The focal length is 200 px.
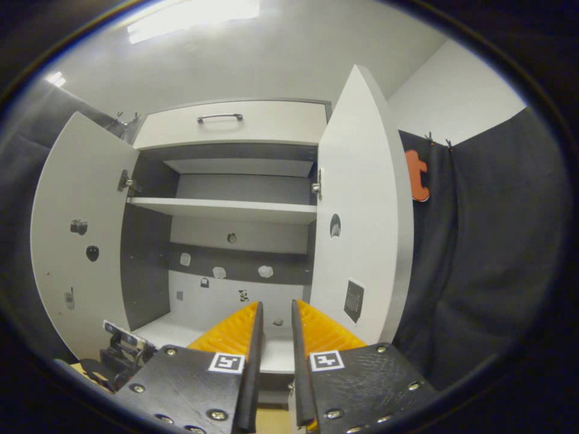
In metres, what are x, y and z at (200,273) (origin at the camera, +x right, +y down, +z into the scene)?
(-0.309, 0.224, 0.603)

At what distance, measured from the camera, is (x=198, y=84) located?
4.096ft

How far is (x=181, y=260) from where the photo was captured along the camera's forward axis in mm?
607

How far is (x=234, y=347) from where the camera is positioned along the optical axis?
0.249ft

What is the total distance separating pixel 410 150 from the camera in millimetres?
738

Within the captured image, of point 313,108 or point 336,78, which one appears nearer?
point 313,108

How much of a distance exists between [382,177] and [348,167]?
3.21 inches

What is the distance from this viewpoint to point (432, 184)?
2.353 feet

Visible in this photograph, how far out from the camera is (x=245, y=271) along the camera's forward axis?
0.613 metres

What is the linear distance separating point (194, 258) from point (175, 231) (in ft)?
0.442

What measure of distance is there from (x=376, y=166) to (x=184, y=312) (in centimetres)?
77.2

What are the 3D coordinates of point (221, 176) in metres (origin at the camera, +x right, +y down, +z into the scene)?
(-0.248, -0.168, 0.665)

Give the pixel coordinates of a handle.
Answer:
(220, 117)

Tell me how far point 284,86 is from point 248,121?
155.0cm

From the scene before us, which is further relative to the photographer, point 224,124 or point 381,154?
point 224,124

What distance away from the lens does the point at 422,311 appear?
644mm

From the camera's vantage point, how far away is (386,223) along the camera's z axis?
127 mm

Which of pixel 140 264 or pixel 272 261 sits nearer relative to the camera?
pixel 140 264
